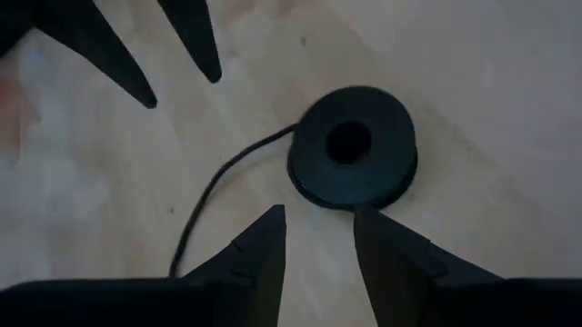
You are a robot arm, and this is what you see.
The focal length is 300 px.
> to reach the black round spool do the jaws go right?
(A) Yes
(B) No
(A)
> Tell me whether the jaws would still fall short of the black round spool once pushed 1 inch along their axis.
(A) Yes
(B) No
(A)
